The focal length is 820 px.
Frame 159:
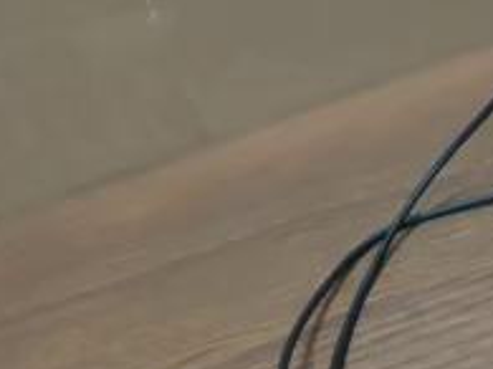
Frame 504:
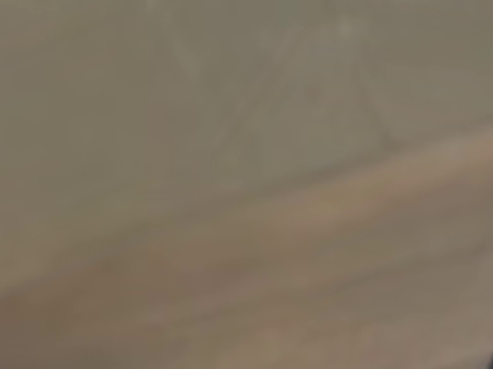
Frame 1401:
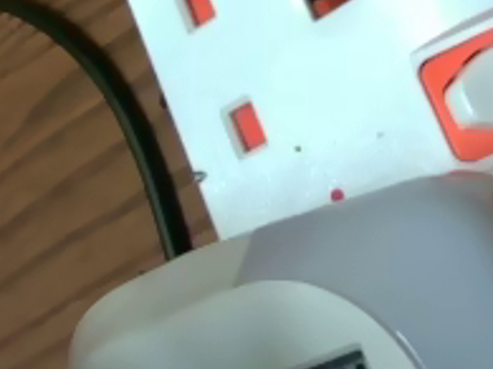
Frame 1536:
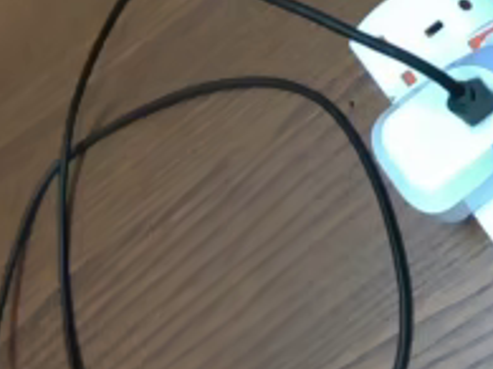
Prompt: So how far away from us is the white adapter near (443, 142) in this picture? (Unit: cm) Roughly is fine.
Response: roughly 31 cm

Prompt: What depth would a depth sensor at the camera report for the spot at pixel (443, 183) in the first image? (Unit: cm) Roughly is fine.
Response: roughly 47 cm

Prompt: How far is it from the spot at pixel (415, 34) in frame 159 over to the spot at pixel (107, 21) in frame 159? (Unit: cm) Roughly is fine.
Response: roughly 23 cm

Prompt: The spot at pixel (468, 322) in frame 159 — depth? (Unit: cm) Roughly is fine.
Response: roughly 37 cm

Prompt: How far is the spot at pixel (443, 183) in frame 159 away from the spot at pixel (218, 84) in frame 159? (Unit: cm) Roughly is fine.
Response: roughly 23 cm

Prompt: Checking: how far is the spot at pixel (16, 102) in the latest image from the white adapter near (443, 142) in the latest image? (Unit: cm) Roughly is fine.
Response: roughly 29 cm

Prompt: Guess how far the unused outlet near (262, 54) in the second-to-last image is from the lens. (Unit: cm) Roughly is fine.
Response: roughly 13 cm

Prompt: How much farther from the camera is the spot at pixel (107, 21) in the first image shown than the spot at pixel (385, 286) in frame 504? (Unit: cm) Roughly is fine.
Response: 11 cm

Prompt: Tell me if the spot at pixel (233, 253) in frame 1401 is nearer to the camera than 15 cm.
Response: yes

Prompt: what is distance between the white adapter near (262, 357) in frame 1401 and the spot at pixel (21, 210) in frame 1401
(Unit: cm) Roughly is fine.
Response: roughly 12 cm

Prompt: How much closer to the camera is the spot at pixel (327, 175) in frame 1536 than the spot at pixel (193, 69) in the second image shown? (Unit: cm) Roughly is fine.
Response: 29 cm

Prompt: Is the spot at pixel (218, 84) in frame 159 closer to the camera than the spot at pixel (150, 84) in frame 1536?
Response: no

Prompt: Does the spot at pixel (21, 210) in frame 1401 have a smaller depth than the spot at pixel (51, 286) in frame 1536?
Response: yes

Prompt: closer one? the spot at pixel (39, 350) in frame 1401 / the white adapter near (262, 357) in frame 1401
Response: the white adapter near (262, 357) in frame 1401

